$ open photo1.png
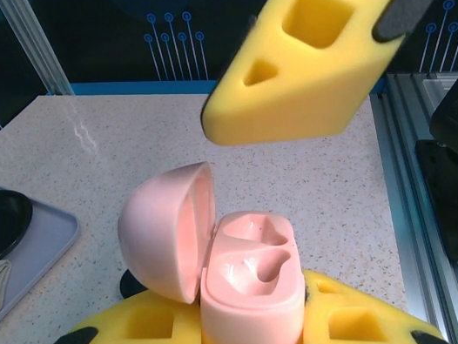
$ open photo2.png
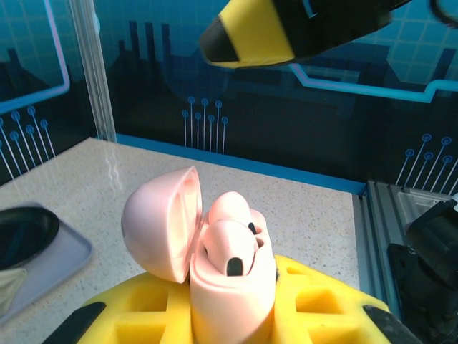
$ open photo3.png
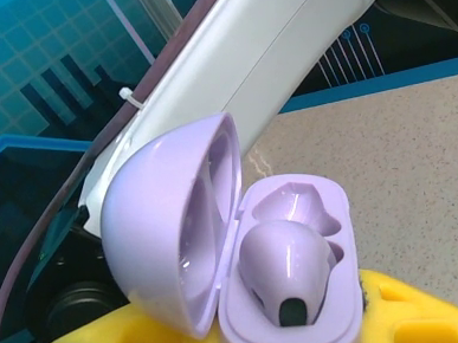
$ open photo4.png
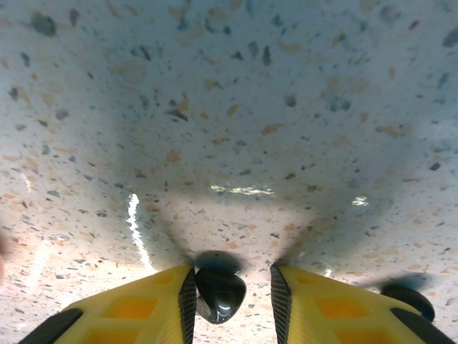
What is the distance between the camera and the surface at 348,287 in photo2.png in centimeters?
The surface at 348,287 in photo2.png appears at a camera distance of 6.6 cm.
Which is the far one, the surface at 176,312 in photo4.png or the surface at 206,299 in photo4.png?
Between the surface at 176,312 in photo4.png and the surface at 206,299 in photo4.png, the object deeper in the scene is the surface at 206,299 in photo4.png.
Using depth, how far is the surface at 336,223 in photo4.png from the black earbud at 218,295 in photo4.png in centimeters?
From the surface at 336,223 in photo4.png to the black earbud at 218,295 in photo4.png it is 4.2 cm.
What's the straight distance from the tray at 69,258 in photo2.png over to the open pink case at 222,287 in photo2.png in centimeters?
Measured point to point, the tray at 69,258 in photo2.png and the open pink case at 222,287 in photo2.png are 45.4 cm apart.
